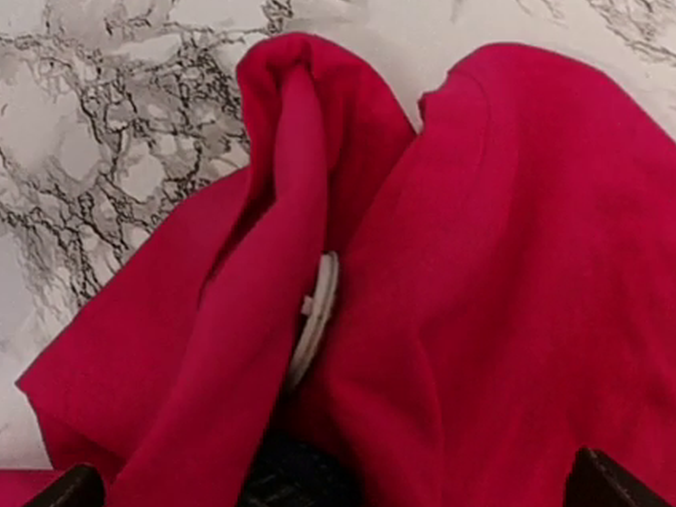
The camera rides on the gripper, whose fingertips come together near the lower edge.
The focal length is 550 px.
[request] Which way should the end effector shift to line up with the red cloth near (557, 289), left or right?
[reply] The red cloth near (557, 289)? right.
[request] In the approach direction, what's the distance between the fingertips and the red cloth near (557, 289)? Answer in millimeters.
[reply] Something like 70 millimeters.
